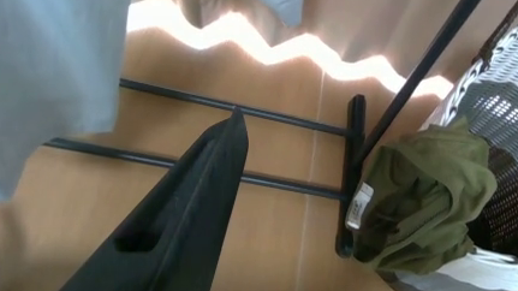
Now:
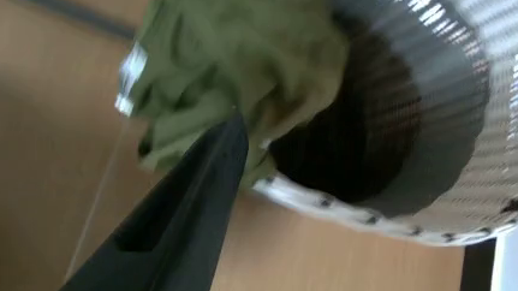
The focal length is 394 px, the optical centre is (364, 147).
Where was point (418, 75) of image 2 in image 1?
out of view
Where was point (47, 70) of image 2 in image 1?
[248, 224]
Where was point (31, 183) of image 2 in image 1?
out of view
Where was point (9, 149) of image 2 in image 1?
[232, 289]
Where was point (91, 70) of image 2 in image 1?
[275, 217]
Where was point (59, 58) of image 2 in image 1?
[254, 213]
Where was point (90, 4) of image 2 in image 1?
[268, 170]
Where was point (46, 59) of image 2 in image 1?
[246, 216]
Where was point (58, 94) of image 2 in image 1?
[256, 240]
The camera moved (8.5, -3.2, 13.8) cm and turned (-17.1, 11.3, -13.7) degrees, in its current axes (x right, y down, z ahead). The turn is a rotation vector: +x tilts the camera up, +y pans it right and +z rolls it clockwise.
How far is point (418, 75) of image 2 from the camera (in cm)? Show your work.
Match in image 1: out of view, so can't triangulate
Estimated depth ≈ 72.5 cm
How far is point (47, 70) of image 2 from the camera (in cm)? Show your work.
Match in image 1: (248, 224)
Lens distortion: too large to triangulate
Estimated depth ≈ 54.8 cm
